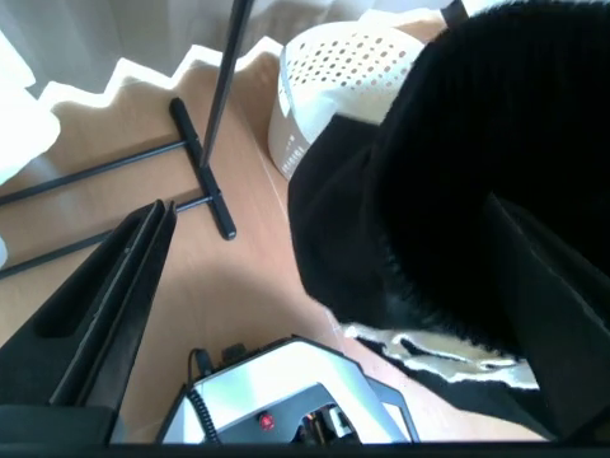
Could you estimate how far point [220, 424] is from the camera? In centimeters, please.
The camera is 77.0 centimeters from point [220, 424].
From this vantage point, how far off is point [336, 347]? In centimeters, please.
115.9 centimeters, roughly.
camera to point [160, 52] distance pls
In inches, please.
Estimated at 39.7 inches.
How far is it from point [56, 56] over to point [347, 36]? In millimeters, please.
679 millimeters
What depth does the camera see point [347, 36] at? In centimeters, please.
106.9 centimeters.
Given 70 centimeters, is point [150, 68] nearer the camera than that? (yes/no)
no
